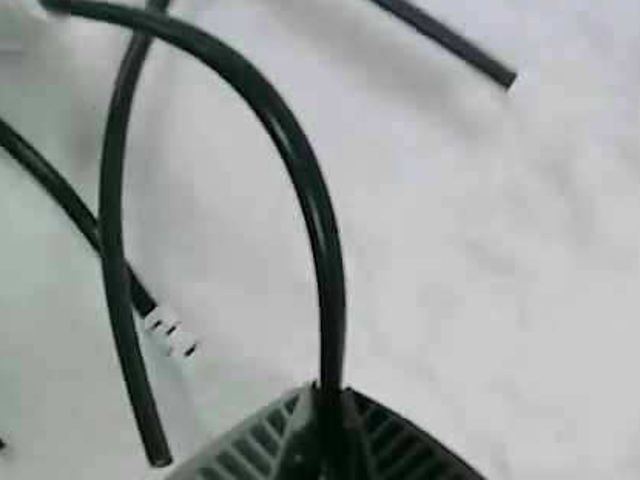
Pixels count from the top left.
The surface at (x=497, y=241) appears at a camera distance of 17.4 centimetres.
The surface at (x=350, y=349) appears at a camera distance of 18.5 centimetres.
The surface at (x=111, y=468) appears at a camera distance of 20.6 centimetres.
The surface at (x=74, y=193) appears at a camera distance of 18.4 centimetres.
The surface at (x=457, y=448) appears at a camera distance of 18.8 centimetres.
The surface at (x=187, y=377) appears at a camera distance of 19.4 centimetres.
